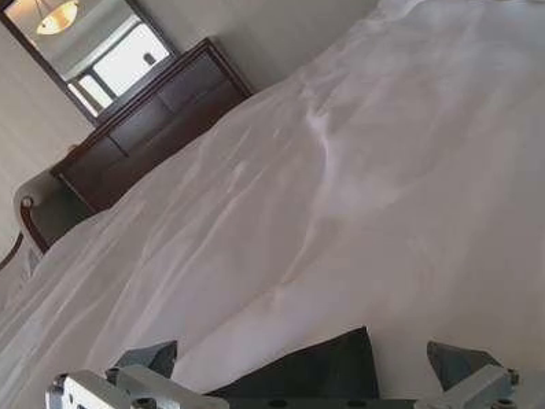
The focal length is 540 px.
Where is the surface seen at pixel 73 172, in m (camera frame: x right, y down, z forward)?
(-1.115, -0.178, 3.035)

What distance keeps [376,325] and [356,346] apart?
0.017m

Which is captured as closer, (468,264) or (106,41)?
(468,264)

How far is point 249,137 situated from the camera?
0.945 m

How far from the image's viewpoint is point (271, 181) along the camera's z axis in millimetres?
564

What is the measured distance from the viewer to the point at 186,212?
2.339 feet

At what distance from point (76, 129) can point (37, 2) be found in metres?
0.756

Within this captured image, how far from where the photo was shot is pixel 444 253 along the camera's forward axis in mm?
247

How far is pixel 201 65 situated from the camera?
2870mm

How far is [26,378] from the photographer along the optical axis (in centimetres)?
56.6

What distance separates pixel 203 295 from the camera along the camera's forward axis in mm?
418

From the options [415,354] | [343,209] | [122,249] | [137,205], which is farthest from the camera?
[137,205]

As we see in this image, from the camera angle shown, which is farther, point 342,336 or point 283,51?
point 283,51

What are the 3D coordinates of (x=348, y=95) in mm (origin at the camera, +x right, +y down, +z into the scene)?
(91, -130, 650)

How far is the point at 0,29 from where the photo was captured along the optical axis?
10.589ft

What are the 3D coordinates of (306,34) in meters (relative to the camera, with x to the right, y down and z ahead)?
(0.208, -1.017, 3.278)

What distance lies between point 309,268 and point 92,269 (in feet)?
1.848

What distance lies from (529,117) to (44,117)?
3508 mm

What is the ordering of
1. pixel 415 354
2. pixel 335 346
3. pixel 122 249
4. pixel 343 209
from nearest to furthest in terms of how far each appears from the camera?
1. pixel 415 354
2. pixel 335 346
3. pixel 343 209
4. pixel 122 249

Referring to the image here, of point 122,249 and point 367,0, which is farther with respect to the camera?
point 367,0

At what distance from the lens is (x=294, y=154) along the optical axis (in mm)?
610

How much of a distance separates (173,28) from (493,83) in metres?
3.126

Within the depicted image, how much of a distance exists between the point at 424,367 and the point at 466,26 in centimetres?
41.4
